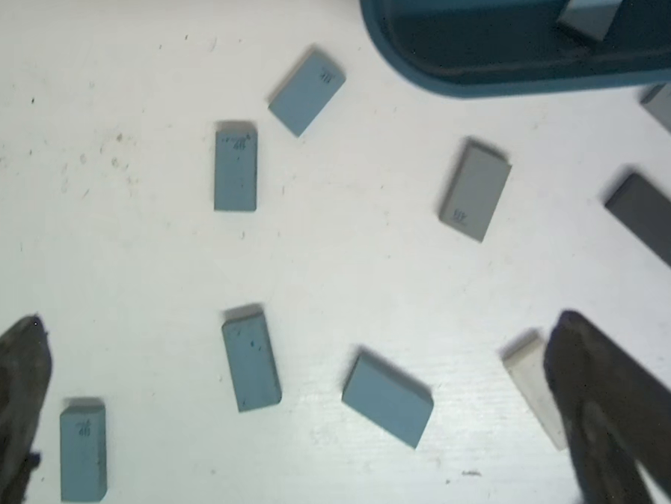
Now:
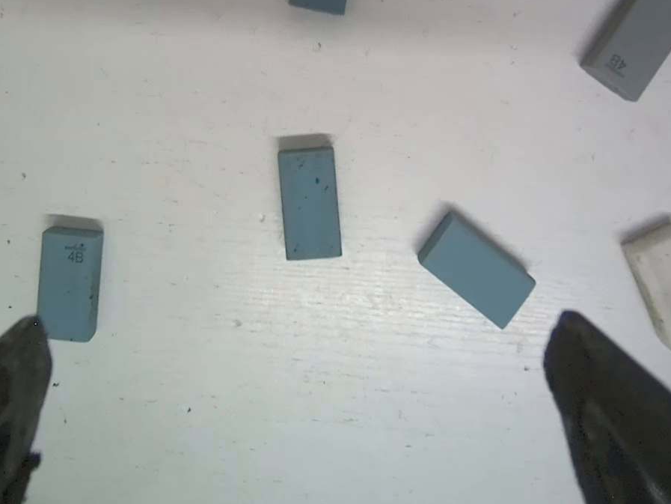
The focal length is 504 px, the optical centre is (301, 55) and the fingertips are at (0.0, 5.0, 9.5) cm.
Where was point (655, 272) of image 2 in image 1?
[527, 381]
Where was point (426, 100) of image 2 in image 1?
[327, 264]
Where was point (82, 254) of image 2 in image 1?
[89, 428]
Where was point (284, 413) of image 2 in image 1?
out of view
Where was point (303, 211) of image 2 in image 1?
[245, 370]
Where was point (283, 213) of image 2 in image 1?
[231, 373]
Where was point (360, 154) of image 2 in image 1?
[285, 315]
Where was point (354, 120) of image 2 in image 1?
[277, 288]
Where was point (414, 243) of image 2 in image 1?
[337, 382]
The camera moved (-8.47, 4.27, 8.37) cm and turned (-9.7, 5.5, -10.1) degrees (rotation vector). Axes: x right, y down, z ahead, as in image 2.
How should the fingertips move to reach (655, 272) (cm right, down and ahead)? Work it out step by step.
In image 1: (527, 381)
Lens distortion: small
Corrected for the turn = (527, 381) rotated by (9.7, -5.5, 10.1) degrees = (408, 289)
Parallax in x = 408 − 655 = -247 px
Pixels from centre = 408 − 301 = 107 px
Depth = (focal length × move right − pixels from centre × move ahead) / parallax = (504 × (-8.47) − 107 × 8.37) / (-247) = (-4268.88 − 895.59) / (-247) = -5164.47 / (-247) = 20.9 cm
Right of the camera ≈ 14.7 cm
Down from the camera ≈ 8.4 cm
Offset = (right, down, depth) − fingertips = (14.7, 8.4, 20.9) − (0.0, 5.0, 9.5) = (14.7, 3.4, 11.4) cm
Is that point where the fingertips would close? no
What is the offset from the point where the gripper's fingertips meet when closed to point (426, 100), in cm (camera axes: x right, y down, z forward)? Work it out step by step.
In image 1: (327, 264)
Lens distortion: small
Corrected for the turn = (327, 264) rotated by (9.7, -5.5, 10.1) degrees = (251, 168)
Parallax in x = 251 − 426 = -175 px
Pixels from centre = 251 − 301 = -50 px
Depth = (focal length × move right − pixels from centre × move ahead) / parallax = (504 × (-8.47) − (-50) × 8.37) / (-175) = (-4268.88 − (-418.5)) / (-175) = -3850.38 / (-175) = 22.0 cm
Right of the camera ≈ 5.4 cm
Down from the camera ≈ 1.8 cm
Offset = (right, down, depth) − fingertips = (5.4, 1.8, 22.0) − (0.0, 5.0, 9.5) = (5.4, -3.2, 12.5) cm
Is that point where the fingertips would close? no
